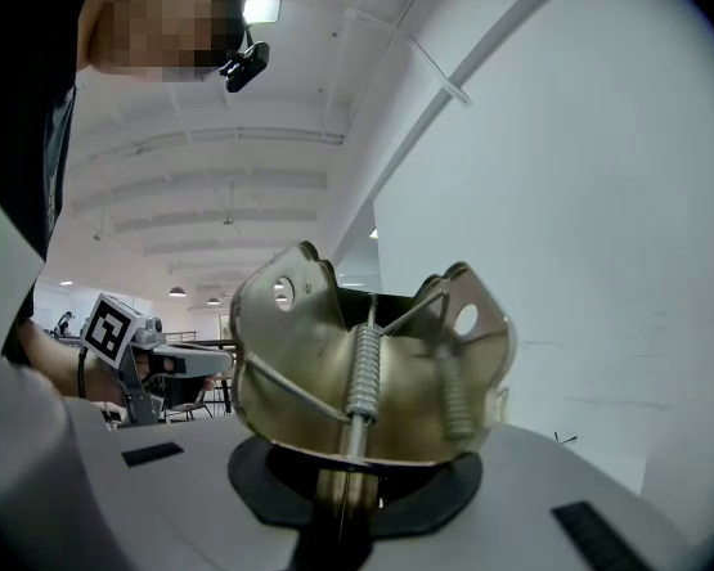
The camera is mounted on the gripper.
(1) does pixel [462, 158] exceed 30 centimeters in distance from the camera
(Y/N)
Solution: Y.
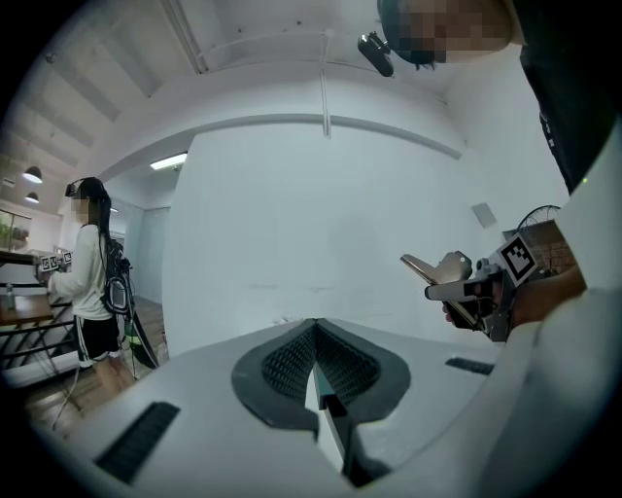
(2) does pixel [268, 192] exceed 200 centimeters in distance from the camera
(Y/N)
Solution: N.
